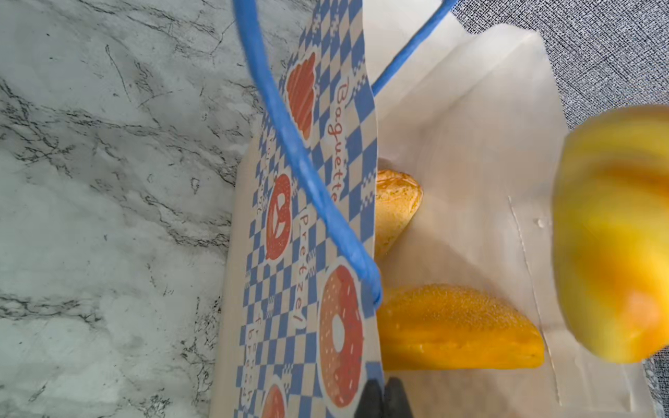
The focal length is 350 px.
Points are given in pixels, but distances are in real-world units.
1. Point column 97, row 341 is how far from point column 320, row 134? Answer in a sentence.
I'd say 26 cm.
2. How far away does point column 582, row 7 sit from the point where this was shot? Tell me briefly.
Around 48 cm.
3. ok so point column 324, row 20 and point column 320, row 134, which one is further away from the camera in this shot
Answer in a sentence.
That would be point column 324, row 20.
